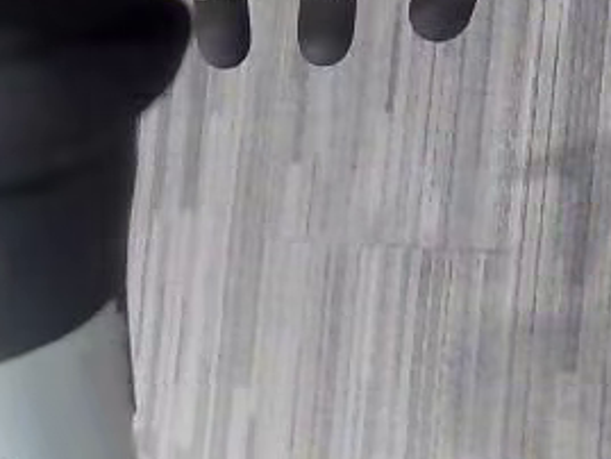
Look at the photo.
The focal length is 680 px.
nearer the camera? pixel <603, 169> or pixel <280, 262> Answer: Pixel <603, 169>.
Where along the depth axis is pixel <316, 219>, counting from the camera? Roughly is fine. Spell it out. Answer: Eighty-one centimetres.
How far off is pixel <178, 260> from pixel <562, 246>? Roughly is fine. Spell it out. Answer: Fifty-one centimetres.
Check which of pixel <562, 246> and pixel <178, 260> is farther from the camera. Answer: Pixel <178, 260>.
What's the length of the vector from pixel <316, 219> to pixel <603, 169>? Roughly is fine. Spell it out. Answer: Thirty-one centimetres.
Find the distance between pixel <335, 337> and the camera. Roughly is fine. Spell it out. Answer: Seventy-seven centimetres.
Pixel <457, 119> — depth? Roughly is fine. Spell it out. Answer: Seventy-two centimetres.
